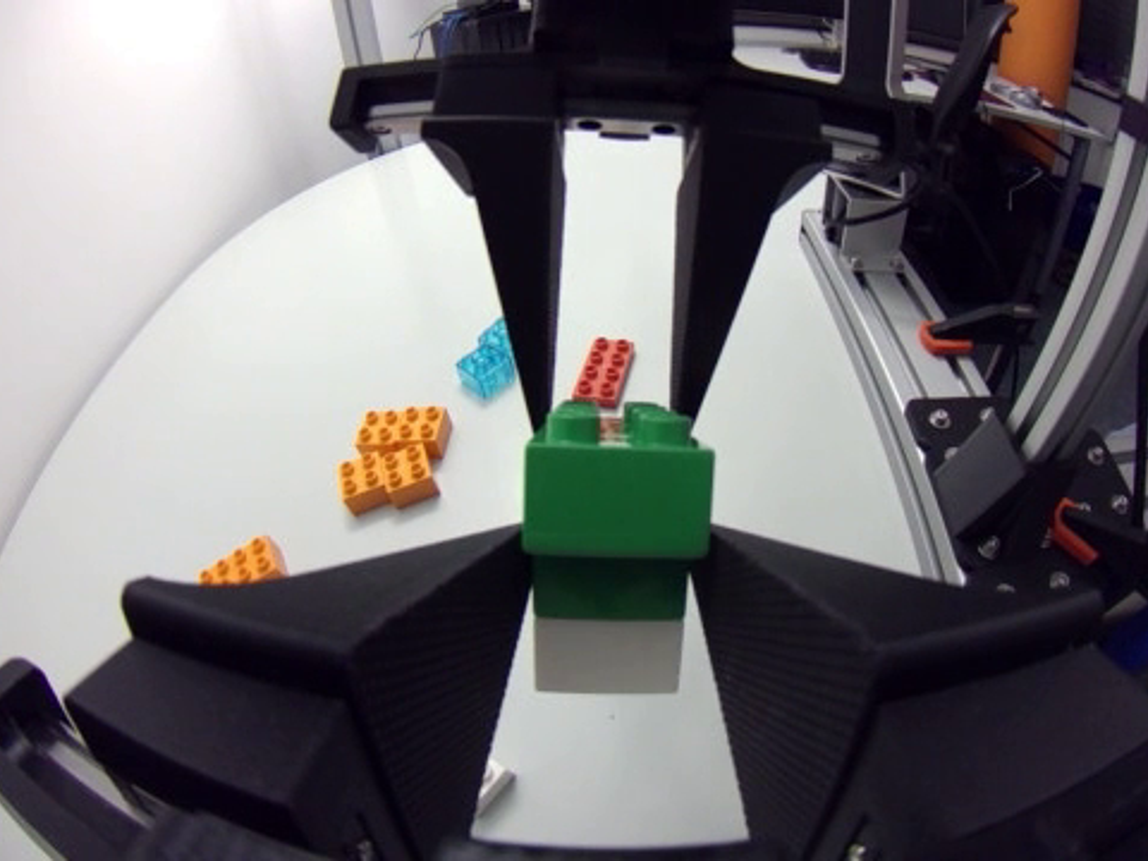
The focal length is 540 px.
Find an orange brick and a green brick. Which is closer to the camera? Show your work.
Orange brick: pixel (359, 477), depth ≈ 32.4 cm
Green brick: pixel (615, 493), depth ≈ 9.4 cm
Depths: 9.4 < 32.4
Closer: green brick
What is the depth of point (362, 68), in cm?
12.0
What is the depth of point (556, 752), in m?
0.216
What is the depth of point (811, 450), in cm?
33.5
